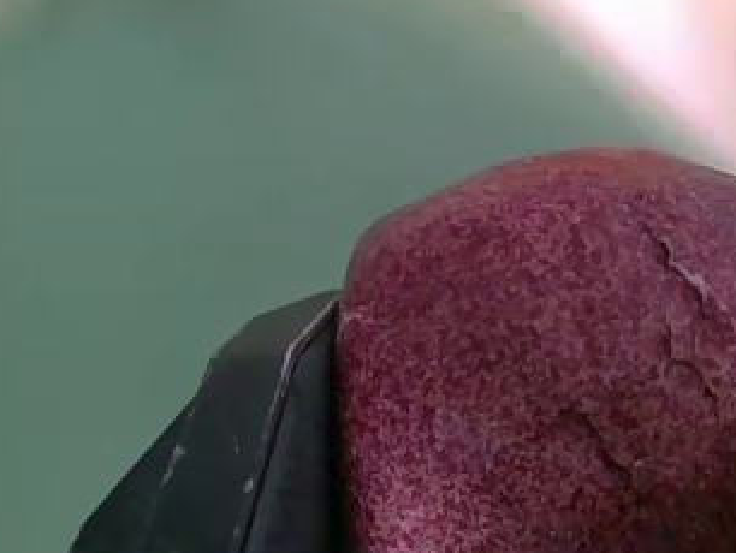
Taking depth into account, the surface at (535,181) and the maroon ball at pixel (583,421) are 2.3 cm apart.
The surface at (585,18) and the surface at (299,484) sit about 16.1 cm from each other.
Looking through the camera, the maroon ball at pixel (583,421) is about 7.4 cm away.
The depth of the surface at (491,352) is 7.7 cm.
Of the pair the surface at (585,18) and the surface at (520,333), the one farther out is the surface at (585,18).
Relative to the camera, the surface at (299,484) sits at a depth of 7.4 cm.
